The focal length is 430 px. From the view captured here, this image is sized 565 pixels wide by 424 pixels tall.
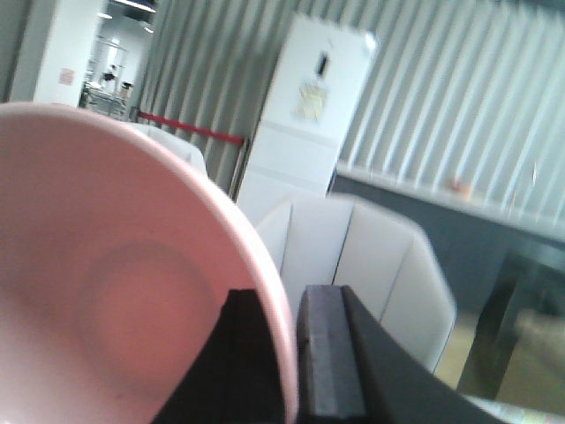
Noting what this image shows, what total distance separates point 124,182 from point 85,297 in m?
0.052

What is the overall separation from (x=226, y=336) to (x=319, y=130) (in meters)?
2.812

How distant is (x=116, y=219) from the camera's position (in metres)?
0.145

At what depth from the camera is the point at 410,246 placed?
3.154ft

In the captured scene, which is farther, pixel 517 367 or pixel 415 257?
pixel 517 367

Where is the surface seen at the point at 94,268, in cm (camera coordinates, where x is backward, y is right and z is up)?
(-15.5, -6.5, -2.3)

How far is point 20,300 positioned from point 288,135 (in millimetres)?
2778

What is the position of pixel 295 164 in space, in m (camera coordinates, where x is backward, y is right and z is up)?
(-2.901, 0.101, 0.248)

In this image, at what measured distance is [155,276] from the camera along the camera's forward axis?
0.493ft

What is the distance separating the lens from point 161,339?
0.150 metres

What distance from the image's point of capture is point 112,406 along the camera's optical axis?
0.147 meters

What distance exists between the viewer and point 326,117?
283.0 cm

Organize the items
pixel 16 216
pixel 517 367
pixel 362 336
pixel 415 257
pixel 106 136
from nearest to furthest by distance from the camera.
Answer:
pixel 362 336, pixel 106 136, pixel 16 216, pixel 415 257, pixel 517 367

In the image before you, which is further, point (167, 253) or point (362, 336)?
point (167, 253)

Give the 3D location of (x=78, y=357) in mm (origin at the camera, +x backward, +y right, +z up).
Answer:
(-153, -71, -54)

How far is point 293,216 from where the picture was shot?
3.245 feet

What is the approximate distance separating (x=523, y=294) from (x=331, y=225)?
3.501ft

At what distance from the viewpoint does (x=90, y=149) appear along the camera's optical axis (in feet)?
0.392

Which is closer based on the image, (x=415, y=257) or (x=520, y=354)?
(x=415, y=257)

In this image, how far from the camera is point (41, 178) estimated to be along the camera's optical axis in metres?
0.130

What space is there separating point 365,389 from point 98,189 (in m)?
0.100

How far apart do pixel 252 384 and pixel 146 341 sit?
0.085 m

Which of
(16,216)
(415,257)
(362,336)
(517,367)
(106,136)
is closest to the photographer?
(362,336)
